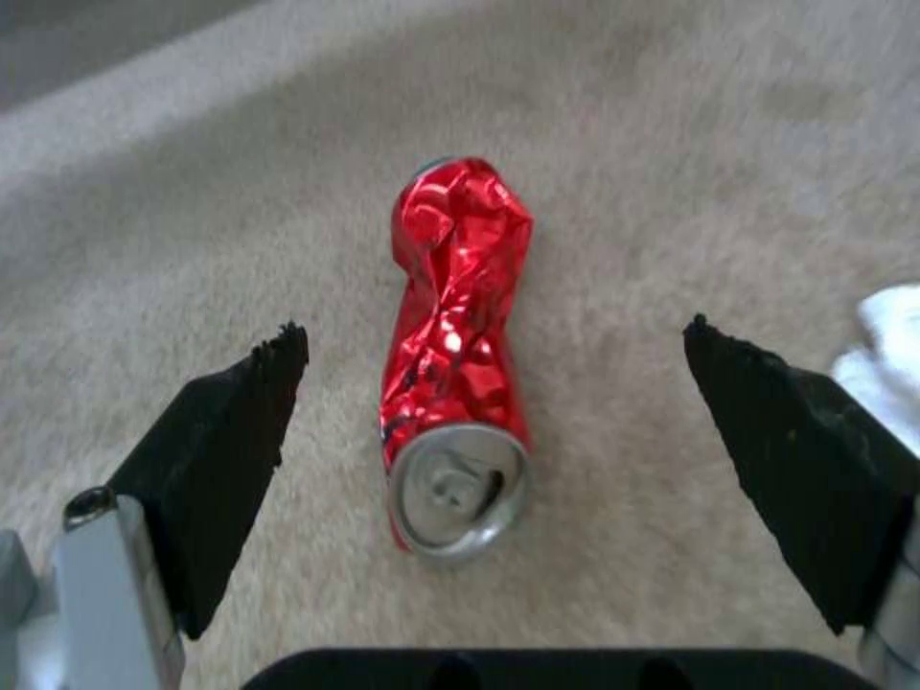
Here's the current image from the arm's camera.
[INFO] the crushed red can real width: 5.1 centimeters
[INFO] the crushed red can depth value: 17.6 centimeters
